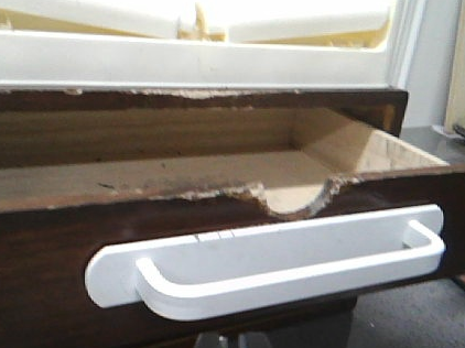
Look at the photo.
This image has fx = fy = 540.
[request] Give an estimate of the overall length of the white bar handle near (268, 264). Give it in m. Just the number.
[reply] 0.181
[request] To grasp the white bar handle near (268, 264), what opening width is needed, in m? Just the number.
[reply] 0.038
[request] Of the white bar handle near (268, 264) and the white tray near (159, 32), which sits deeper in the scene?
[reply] white tray
